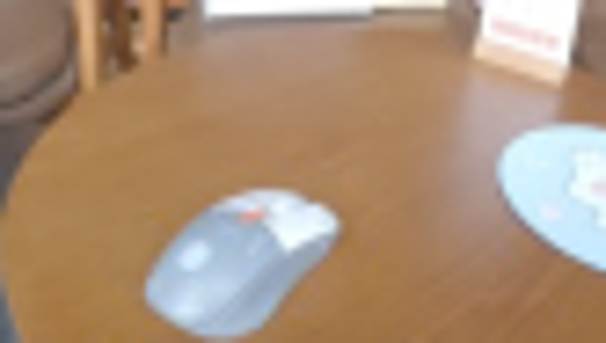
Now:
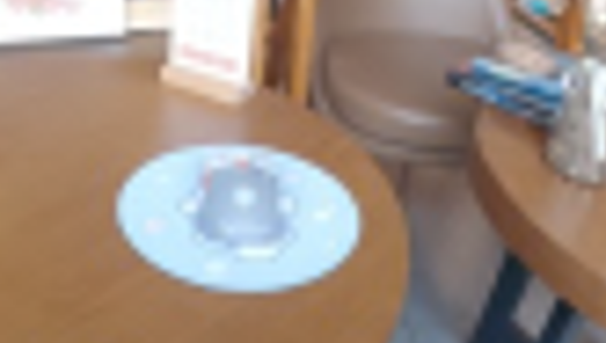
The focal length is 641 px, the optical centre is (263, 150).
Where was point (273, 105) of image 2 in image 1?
[592, 86]
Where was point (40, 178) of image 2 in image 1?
[397, 158]
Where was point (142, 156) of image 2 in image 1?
[504, 136]
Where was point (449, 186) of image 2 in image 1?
out of view
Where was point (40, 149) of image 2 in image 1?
[380, 125]
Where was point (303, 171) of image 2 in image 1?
out of view
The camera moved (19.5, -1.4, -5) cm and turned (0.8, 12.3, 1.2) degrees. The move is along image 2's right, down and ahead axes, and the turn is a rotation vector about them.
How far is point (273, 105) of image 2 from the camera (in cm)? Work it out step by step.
In image 1: (592, 86)
Lens distortion: too large to triangulate
Depth: about 71.8 cm
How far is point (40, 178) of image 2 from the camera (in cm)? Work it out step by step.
In image 1: (397, 158)
Lens distortion: too large to triangulate
Depth: about 54.5 cm
